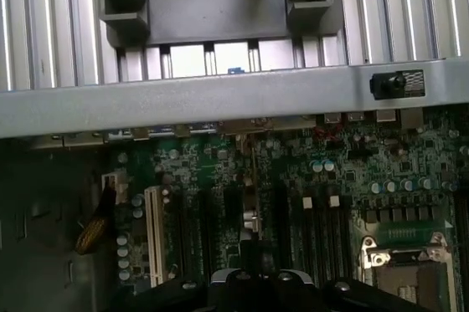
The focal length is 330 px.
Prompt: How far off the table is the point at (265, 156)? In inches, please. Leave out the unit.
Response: 0.7

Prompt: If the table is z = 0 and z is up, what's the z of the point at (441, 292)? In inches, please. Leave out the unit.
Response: 0.8

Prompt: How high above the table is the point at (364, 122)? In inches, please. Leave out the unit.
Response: 1.0

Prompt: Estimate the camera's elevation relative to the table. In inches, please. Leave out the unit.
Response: 11.4

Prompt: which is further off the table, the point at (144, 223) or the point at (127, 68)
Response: point at (144, 223)

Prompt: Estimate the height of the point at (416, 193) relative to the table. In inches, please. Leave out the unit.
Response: 0.8

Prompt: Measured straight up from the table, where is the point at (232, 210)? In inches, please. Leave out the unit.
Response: 0.7

